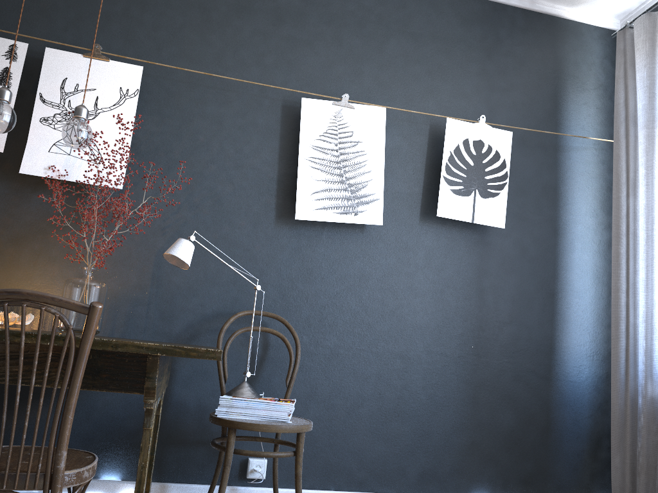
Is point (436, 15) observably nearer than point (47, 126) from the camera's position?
No

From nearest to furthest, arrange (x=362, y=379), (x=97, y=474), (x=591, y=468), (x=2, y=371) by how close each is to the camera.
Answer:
(x=2, y=371)
(x=97, y=474)
(x=362, y=379)
(x=591, y=468)

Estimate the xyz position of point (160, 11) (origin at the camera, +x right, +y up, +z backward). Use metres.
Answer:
(-0.88, 1.28, -3.00)

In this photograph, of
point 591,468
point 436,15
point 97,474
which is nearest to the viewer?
point 97,474

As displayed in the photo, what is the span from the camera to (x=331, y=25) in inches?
126

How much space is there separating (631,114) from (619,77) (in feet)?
0.85

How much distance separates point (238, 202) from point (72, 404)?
5.65ft

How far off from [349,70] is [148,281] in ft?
5.19

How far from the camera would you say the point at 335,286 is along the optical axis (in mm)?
2987

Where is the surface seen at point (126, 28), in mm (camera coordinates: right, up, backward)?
(-1048, 1175, -2946)

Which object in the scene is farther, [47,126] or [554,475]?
[554,475]

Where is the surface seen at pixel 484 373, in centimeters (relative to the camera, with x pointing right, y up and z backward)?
(84, -64, -310)

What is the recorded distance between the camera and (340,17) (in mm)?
3225

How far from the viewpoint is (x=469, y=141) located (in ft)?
10.4

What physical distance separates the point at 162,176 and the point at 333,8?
1.37 meters

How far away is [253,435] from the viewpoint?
2786 millimetres

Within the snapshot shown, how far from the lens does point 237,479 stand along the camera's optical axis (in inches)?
108

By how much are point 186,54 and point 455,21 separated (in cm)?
159

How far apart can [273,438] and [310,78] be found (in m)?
1.89

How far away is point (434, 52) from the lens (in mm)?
3323

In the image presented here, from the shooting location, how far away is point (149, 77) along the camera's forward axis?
9.63 feet

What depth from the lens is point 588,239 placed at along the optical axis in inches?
133

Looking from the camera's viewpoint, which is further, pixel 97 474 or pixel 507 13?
pixel 507 13
